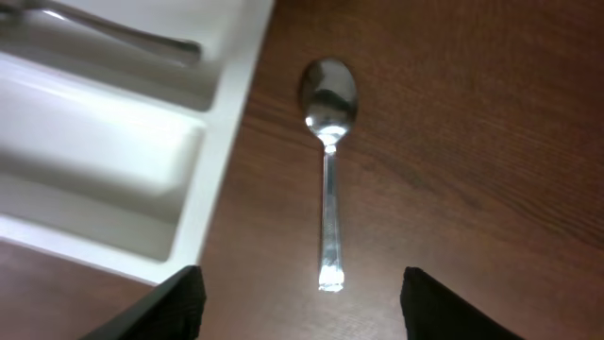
delta to the tray at (231,105) (gripper frame) (centimetres; use signs: + is right and up and forward) = [-4.3, 2.7, 12.1]
axial distance tip to the steel spoon at (327,170) (centimetres) = 15.2
the steel spoon at (327,170) left or right of hand = right
